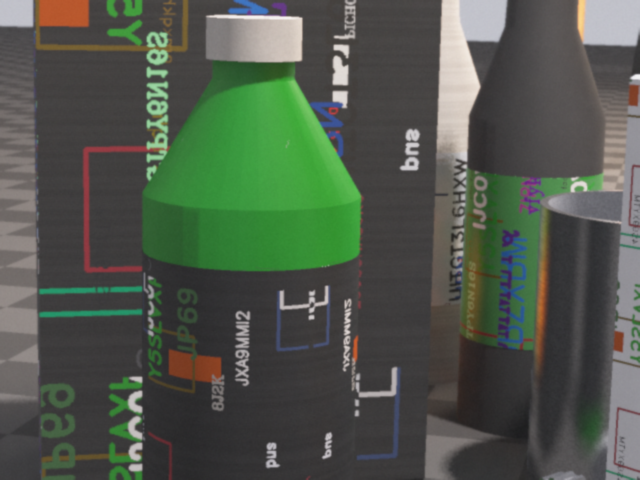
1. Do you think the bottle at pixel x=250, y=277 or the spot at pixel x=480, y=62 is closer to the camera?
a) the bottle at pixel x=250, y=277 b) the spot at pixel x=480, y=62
a
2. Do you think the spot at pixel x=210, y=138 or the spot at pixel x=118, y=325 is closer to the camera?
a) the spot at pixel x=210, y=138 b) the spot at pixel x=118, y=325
a
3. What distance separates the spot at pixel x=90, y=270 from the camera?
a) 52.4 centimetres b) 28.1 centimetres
a
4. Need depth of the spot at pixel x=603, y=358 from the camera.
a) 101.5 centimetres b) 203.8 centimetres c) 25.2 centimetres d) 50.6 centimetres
d
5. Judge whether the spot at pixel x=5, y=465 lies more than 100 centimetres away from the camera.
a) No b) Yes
a
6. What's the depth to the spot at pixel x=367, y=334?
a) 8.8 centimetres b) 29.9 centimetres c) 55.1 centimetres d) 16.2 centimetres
c
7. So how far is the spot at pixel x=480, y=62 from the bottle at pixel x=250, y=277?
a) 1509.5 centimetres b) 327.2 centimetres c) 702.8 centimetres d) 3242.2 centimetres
b
